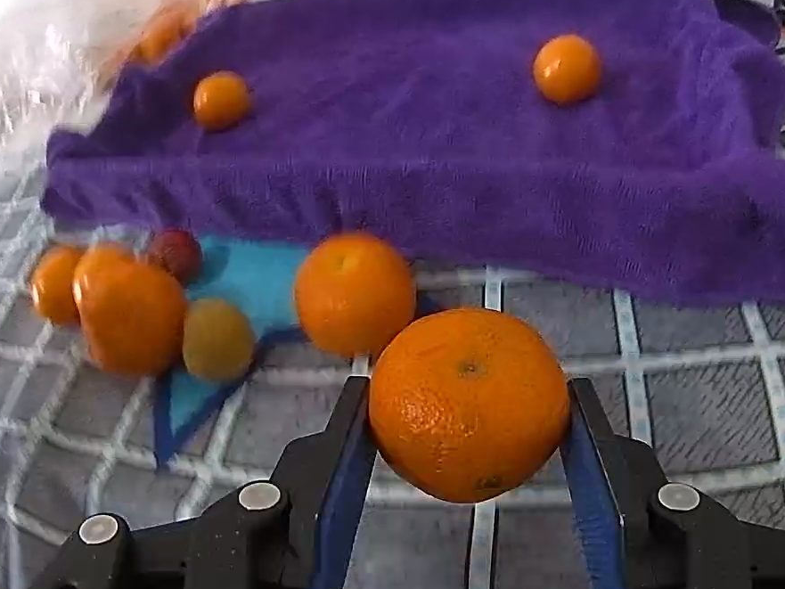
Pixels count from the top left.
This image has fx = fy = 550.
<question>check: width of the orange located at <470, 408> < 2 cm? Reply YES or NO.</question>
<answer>NO</answer>
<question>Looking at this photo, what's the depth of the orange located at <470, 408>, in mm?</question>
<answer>98</answer>
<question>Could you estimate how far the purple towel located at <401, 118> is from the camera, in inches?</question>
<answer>10.3</answer>
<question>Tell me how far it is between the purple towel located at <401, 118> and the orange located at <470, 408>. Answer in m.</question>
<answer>0.191</answer>
